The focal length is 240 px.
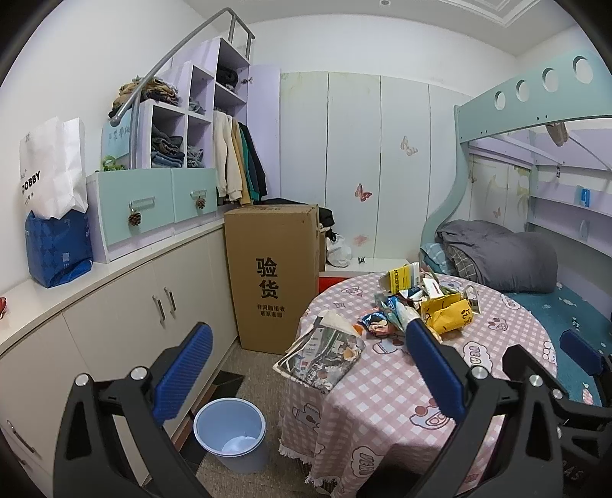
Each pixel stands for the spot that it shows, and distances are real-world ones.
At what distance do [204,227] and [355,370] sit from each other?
0.987 meters

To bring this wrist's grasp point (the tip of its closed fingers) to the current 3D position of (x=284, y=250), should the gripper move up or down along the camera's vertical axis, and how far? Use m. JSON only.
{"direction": "up", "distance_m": 0.062}

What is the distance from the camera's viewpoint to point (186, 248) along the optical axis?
85.0cm

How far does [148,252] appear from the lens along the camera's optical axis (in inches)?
26.20

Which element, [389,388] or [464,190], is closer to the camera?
[389,388]

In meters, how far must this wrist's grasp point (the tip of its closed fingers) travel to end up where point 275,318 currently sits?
1.158

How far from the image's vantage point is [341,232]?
1.765 m

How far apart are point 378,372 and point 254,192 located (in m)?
1.219

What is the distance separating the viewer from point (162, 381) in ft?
0.203

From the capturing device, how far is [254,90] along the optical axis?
142.2 centimetres

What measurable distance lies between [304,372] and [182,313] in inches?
28.46

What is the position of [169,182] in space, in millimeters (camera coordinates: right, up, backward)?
(-574, 305, -815)

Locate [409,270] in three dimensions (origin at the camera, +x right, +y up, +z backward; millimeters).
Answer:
(227, -31, -492)

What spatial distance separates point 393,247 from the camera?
1.745m

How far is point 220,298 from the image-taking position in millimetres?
1149

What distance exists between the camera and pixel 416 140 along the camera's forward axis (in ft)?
4.826

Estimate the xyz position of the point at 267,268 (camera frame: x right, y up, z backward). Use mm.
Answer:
(-199, -60, -1149)

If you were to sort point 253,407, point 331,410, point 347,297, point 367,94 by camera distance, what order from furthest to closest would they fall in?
point 367,94 → point 253,407 → point 347,297 → point 331,410

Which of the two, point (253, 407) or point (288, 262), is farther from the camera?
point (288, 262)

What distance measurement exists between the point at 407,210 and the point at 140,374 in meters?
1.819

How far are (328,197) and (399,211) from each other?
1.779 feet

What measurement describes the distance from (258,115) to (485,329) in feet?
5.879

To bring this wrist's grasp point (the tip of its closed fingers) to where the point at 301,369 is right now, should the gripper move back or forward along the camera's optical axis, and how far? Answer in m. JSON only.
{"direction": "forward", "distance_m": 0.176}

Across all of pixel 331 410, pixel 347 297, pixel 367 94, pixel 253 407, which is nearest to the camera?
pixel 331 410

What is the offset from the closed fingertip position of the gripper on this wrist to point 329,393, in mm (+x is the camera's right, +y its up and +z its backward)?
(28, -146, -142)

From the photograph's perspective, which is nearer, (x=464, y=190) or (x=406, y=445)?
(x=406, y=445)

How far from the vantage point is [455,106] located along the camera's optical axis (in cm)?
129.4
